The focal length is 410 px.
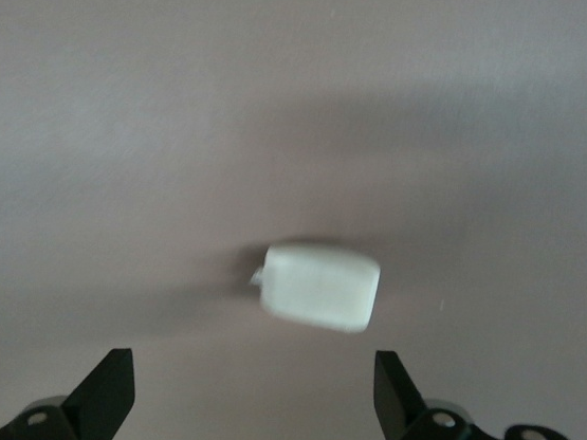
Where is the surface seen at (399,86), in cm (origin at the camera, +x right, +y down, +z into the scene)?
(5.9, -7.5, 23.1)

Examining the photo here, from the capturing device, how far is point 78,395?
0.376ft

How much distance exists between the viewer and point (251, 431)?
0.275m

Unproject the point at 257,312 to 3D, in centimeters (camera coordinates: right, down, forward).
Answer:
(-2.3, 5.8, 25.6)

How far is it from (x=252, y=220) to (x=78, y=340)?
0.437ft

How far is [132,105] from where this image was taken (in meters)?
0.222

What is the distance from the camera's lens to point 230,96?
22.5 centimetres

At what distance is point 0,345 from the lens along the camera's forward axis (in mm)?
247

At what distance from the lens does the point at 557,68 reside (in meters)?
0.236

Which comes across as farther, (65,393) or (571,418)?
(571,418)

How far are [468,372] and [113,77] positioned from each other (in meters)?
0.286

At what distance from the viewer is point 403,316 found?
0.265 meters

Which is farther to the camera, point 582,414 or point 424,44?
point 582,414

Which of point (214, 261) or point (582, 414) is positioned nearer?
point (214, 261)

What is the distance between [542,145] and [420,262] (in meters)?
0.099

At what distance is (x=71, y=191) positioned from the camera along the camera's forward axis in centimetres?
22.9

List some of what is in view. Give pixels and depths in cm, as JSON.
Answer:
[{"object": "bun", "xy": [318, 286], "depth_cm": 21.8}]

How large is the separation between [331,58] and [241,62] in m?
0.049
